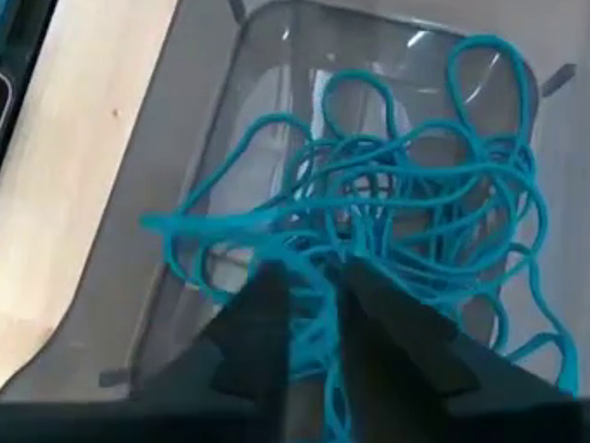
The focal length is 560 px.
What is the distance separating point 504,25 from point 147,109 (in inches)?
5.73

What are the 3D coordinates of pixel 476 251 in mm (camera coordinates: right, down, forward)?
(62, 10, 198)

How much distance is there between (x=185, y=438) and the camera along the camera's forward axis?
0.034 m

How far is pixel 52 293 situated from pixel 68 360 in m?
0.026

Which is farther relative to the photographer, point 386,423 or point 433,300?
point 433,300

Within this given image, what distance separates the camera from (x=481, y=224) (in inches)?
7.87

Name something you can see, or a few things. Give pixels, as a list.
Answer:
- blue-teal rubber band (296, 265)

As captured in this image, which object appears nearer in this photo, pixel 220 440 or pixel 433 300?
pixel 220 440

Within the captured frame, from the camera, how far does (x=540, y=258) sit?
0.208 m

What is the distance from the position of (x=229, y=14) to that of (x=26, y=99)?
0.299ft

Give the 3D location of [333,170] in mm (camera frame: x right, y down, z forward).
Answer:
(13, -19, 202)

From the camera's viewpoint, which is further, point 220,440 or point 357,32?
point 357,32

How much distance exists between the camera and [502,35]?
0.222m

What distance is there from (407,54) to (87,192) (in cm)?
13.7

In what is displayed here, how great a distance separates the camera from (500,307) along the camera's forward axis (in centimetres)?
20.2

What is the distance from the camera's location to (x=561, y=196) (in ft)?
0.694

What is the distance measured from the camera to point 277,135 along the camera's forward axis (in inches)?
8.48

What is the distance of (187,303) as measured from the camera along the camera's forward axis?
0.207 m
